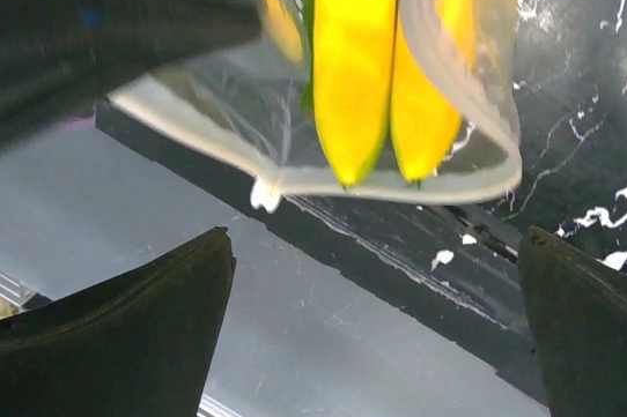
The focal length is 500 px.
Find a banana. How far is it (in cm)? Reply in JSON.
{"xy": [353, 31], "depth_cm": 19.4}
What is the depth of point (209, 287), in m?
0.13
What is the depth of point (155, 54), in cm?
11.3
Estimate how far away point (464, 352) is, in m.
0.48
